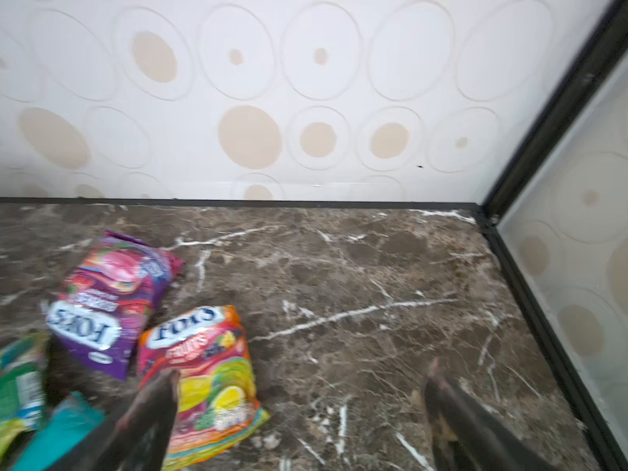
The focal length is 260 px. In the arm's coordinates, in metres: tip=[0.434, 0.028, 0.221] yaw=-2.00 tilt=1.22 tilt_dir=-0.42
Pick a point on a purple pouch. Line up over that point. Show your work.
Purple pouch: pixel (99, 314)
Going straight down, the gripper lands at: (304, 455)
Gap right in the picture ≈ -0.241 m
Gap up in the picture ≈ 0.116 m
Picture right, in the arm's axes = (cos(yaw), sin(yaw)) = (cos(-2.00), sin(-2.00)) = (-0.416, -0.909)
Picture up, in the arm's axes = (-sin(yaw), cos(yaw)) = (0.909, -0.416)
Move = gap right × picture right + gap up × picture up = -0.241 × (-0.416, -0.909) + 0.116 × (0.909, -0.416) = (0.206, 0.171) m
Goal = tip + move = (0.434, 0.028) + (0.206, 0.171) = (0.640, 0.199) m
Distance to move = √(0.206² + 0.171²) = 0.268 m
Lined up before moving (within 0.02 m)? 0.268 ≥ 0.02, so no
